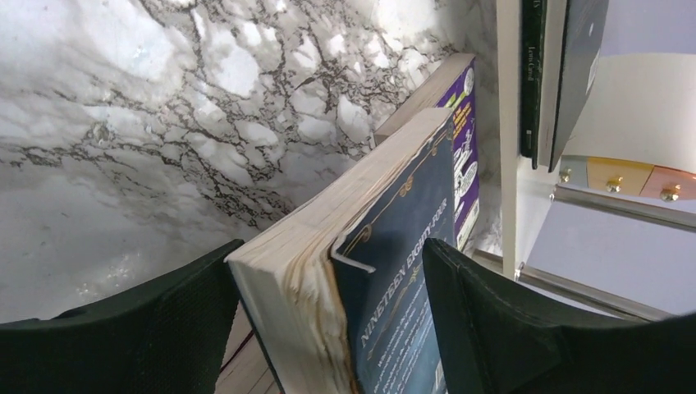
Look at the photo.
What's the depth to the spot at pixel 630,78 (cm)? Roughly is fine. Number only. 53
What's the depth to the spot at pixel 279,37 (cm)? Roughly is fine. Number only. 17
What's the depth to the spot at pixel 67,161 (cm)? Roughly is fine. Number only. 12
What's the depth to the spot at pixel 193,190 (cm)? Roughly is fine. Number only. 16
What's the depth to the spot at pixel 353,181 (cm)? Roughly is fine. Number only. 14
